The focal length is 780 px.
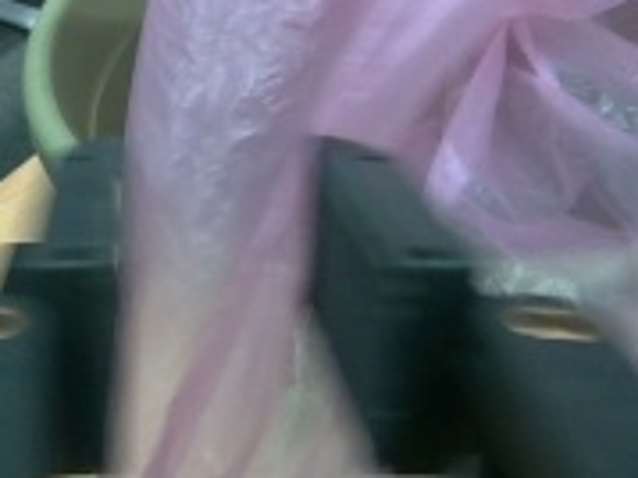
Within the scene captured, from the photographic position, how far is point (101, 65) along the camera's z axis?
23.5cm

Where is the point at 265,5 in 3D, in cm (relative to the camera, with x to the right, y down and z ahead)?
(-0.8, -3.6, 11.9)

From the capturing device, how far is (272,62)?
11.8 cm

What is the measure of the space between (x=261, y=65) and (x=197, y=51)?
10 mm

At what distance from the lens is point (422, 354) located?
8.5 centimetres

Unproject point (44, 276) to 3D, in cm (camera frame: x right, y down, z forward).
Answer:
(-2.9, 0.4, 7.8)

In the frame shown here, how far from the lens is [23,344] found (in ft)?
0.23

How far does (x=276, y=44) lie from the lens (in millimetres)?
119

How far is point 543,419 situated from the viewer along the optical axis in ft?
0.23

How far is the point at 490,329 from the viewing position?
8.1cm

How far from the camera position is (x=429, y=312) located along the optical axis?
84 millimetres

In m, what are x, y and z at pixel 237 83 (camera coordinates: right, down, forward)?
(-0.013, -0.024, 0.117)

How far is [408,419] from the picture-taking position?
8.8 cm

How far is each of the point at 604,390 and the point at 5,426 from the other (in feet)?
0.16
